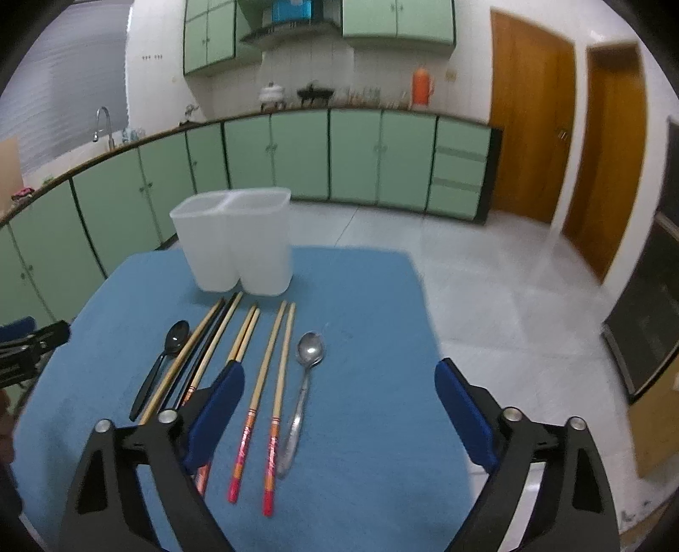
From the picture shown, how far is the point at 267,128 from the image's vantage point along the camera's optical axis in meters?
1.66

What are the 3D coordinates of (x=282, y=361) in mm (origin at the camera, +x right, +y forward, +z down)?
(-57, 246, 71)

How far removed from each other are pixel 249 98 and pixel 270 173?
101.5 centimetres

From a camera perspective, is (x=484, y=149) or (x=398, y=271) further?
(x=484, y=149)

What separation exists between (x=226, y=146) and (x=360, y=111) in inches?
45.30

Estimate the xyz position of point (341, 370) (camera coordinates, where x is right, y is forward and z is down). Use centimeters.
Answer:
(0.1, 24.3, 7.8)

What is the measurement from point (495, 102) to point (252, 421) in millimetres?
2518

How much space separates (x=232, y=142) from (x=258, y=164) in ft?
1.04

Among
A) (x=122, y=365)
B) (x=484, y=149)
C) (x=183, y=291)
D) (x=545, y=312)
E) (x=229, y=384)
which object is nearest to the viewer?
(x=229, y=384)

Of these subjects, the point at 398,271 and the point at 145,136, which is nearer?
the point at 398,271

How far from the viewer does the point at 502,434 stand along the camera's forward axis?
0.189ft

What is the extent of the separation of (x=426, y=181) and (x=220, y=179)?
1.64 metres

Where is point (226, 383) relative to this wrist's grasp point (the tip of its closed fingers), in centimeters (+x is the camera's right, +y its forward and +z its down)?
(-4.4, -4.1, -0.1)

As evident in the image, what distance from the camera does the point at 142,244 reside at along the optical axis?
127.0 cm

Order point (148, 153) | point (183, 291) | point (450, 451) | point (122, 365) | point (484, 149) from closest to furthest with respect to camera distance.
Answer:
point (450, 451) < point (122, 365) < point (183, 291) < point (148, 153) < point (484, 149)

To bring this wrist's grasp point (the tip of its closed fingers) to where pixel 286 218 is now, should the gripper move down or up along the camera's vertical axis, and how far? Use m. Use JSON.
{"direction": "up", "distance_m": 0.114}

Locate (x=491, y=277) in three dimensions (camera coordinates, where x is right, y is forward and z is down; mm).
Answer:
(812, 1233, -64)

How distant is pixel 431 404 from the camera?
0.21 meters

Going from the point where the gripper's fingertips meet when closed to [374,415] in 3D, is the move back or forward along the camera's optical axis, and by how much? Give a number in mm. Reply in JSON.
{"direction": "forward", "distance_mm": 76}

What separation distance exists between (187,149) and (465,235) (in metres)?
2.06

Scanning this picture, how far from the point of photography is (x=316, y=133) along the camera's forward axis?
1.62m

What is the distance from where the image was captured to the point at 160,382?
217 mm

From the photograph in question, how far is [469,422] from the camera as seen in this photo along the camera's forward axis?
2.75 inches

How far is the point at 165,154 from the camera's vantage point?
1.25 meters

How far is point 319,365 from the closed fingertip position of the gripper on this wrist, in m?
0.13

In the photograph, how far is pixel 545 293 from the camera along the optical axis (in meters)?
1.13

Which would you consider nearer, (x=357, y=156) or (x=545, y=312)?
(x=545, y=312)
